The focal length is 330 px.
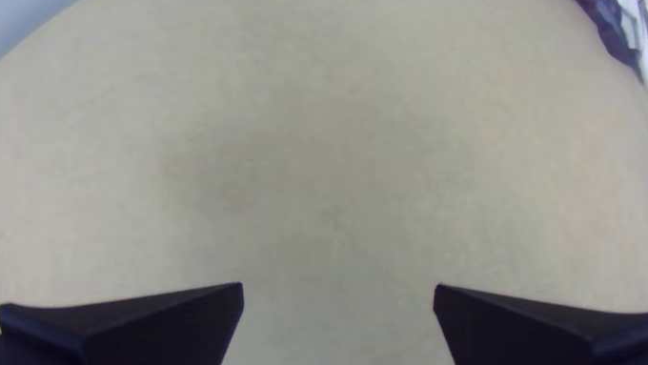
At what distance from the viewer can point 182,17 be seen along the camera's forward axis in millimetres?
233

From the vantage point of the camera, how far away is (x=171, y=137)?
0.206 meters

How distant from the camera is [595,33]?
35.6 cm

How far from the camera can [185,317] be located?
0.070m

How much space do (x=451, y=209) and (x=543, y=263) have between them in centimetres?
10.6

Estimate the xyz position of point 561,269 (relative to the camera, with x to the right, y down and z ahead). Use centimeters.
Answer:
(21.3, 7.4, 23.1)

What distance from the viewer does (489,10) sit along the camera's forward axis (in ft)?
0.977

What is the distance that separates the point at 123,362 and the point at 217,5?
0.273 metres

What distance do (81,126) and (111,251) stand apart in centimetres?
9.9

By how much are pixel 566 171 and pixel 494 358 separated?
0.922ft

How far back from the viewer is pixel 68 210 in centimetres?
18.1

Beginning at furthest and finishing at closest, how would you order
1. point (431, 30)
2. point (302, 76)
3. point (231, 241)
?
point (431, 30) > point (302, 76) > point (231, 241)

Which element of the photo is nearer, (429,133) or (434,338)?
(434,338)

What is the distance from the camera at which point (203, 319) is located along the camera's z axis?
0.079 m

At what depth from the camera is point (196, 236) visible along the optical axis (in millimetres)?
193

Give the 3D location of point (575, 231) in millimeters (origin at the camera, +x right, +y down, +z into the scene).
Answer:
(238, 41, 244)

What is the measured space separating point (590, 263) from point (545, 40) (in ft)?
0.867

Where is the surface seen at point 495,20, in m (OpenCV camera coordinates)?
(0.184, -0.183, 0.295)

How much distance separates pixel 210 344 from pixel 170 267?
12.3cm

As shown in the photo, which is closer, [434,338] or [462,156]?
[434,338]

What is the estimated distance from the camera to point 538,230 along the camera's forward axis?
9.28 inches

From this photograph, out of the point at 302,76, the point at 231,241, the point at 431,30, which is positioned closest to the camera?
the point at 231,241

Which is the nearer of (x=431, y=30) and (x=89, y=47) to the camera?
(x=89, y=47)
